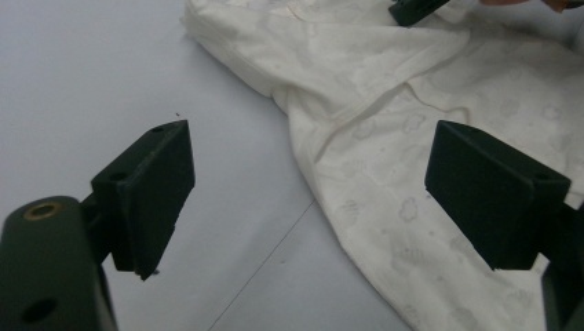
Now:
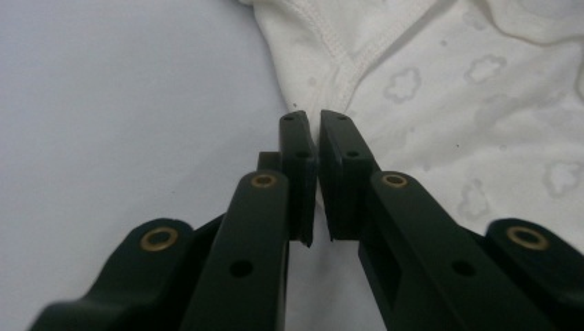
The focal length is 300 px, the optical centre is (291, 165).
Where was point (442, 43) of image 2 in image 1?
[381, 114]
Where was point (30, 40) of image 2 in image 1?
[125, 121]
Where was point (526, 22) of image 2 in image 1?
[433, 100]
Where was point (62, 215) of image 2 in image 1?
hidden
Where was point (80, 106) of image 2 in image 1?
hidden
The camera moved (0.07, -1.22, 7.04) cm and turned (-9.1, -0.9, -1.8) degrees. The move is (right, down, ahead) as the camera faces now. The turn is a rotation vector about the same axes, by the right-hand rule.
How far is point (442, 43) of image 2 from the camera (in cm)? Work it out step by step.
Same point in image 1: (381, 114)
Lens distortion: small
Without the rotation = (381, 114) rotated by (9.1, 0.9, 1.8) degrees = (392, 66)
Disparity in x = 392 - 442 = -50 px
Pixels from centre = 392 - 291 = 101 px
Depth = (focal length * move right - pixels from centre * move ahead) / disparity = (300 * 0.07 - 101 * 7.04) / (-50) = (21 - 711.04) / (-50) = -690.04 / (-50) = 13.8 cm
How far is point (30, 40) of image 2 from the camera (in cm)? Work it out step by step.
Same point in image 1: (125, 121)
Lens distortion: small
Without the rotation = (125, 121) rotated by (9.1, 0.9, 1.8) degrees = (127, 66)
Disparity in x = 127 - 30 = 97 px
Pixels from centre = 127 - 291 = -164 px
Depth = (focal length * move right - pixels from centre * move ahead) / disparity = (300 * 0.07 - (-164) * 7.04) / 97 = (21 - (-1154.56)) / 97 = 1175.56 / 97 = 12.1 cm
